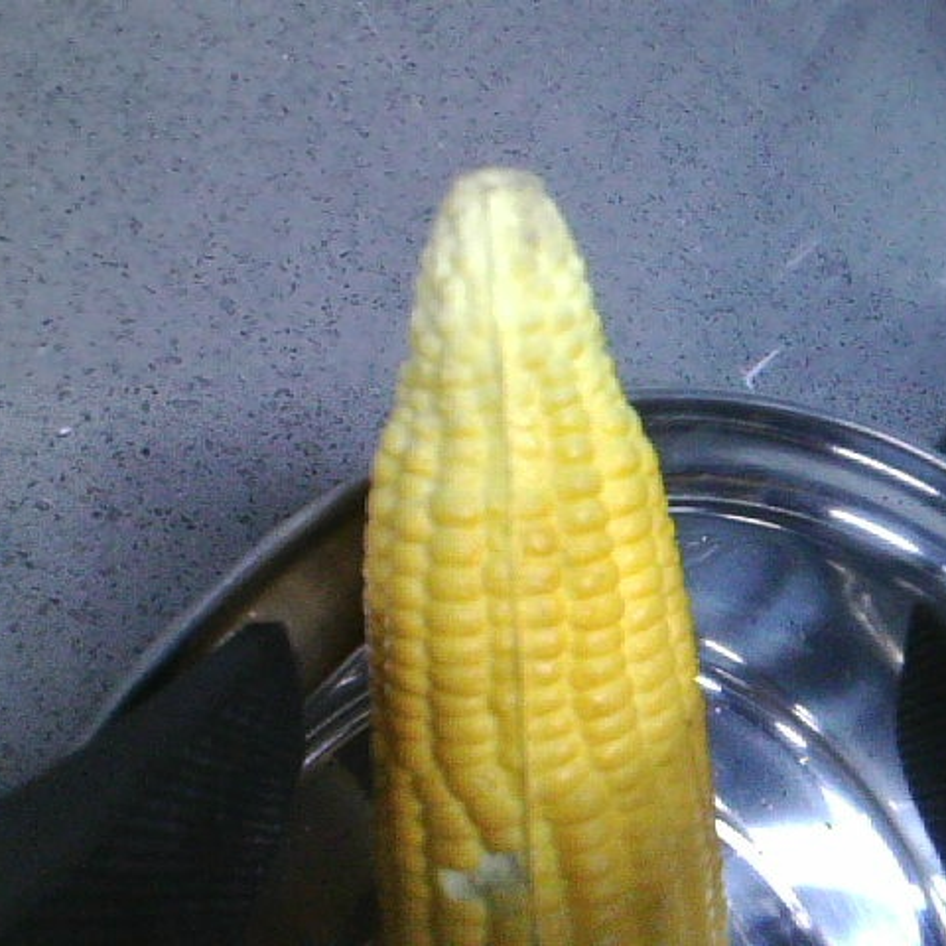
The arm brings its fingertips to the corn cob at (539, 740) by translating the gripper 7 mm to the left, 1 mm down and 11 mm back.
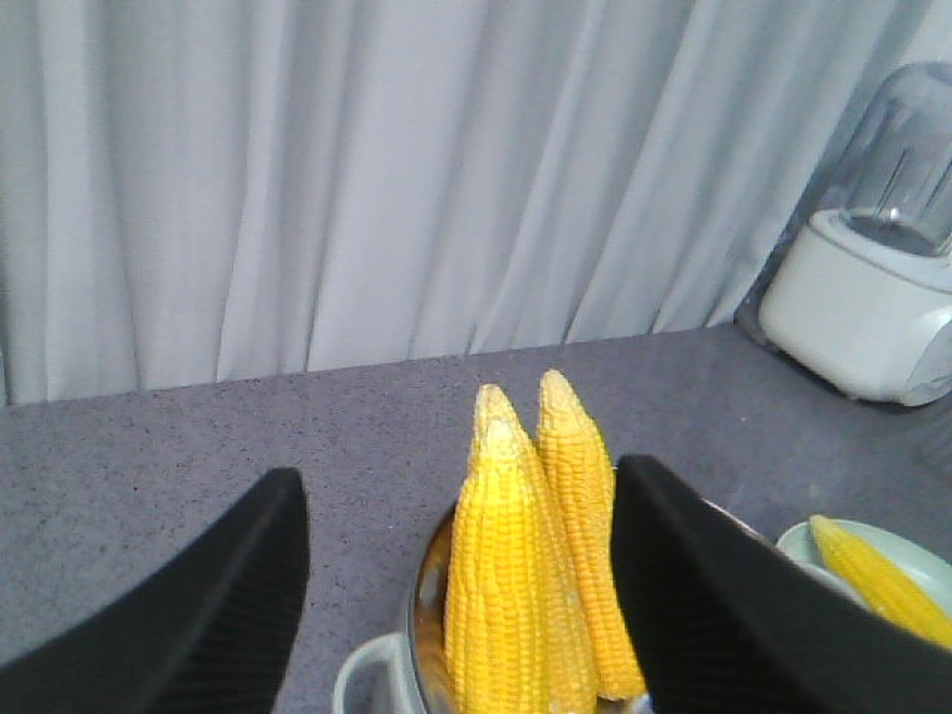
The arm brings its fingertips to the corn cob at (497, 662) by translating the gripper 20 mm to the right, 199 mm down and 160 mm forward.
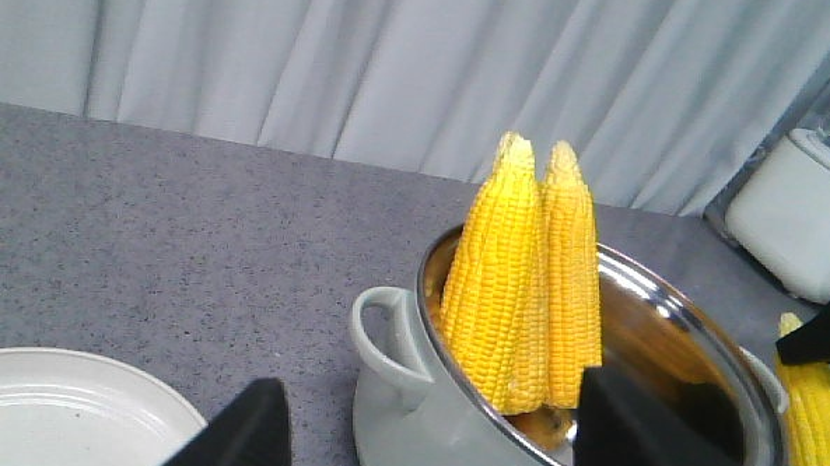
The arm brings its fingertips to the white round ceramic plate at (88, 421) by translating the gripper 185 mm to the left, 159 mm down and 223 mm forward.
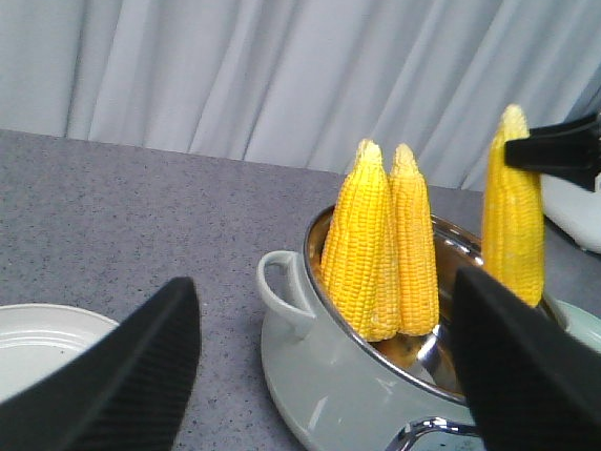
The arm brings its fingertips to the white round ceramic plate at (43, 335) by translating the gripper 212 mm to the left, 189 mm down and 231 mm forward.
